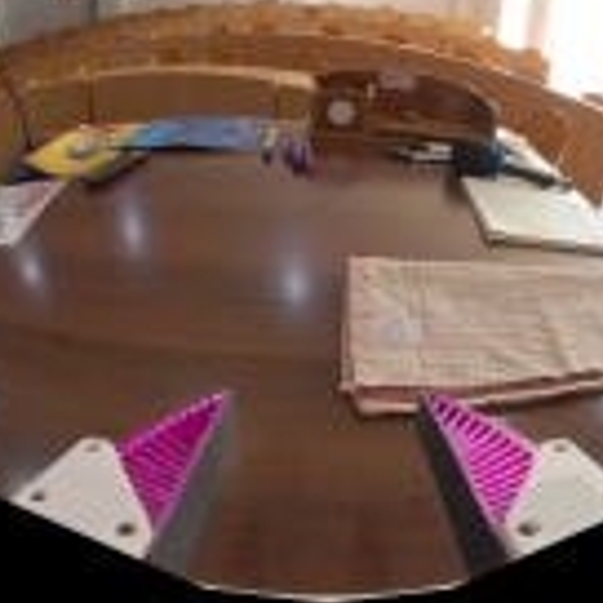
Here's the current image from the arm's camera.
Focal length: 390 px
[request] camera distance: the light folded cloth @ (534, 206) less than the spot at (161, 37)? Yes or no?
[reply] Yes
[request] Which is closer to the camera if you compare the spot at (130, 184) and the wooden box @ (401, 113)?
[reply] spot at (130, 184)
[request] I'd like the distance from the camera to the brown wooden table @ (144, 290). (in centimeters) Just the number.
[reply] 39.8
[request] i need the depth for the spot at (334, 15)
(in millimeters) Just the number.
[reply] 3925
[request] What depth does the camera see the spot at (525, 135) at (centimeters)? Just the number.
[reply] 181.9
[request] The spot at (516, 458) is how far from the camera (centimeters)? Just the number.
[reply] 9.3
